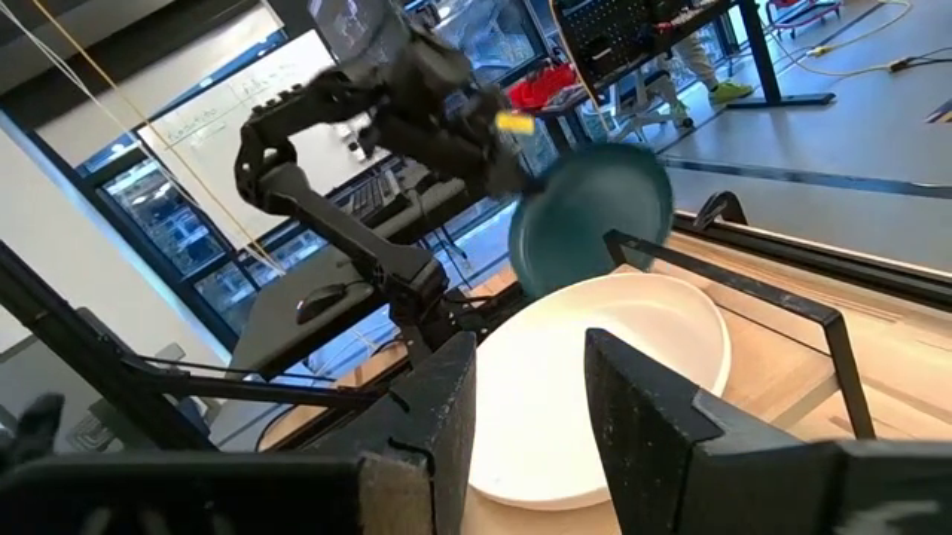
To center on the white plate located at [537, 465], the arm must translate right.
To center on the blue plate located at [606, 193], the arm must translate right.
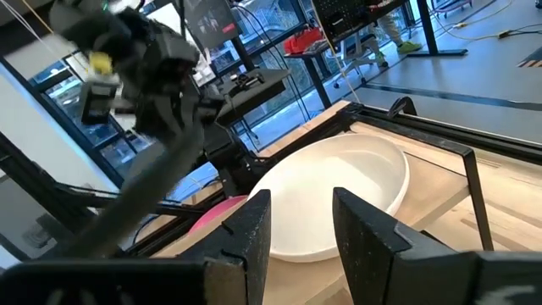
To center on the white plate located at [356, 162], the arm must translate right.
